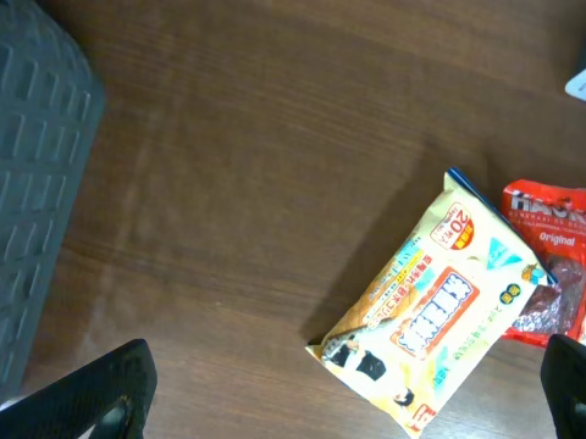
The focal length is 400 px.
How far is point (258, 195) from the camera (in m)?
0.368
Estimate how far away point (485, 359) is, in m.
0.393
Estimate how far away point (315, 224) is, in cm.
37.4
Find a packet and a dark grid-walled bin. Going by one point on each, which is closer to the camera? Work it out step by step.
Packet: at (443, 299), depth ≈ 34.5 cm
Dark grid-walled bin: at (31, 92), depth ≈ 23.7 cm
Depths: 23.7 < 34.5
Closer: dark grid-walled bin
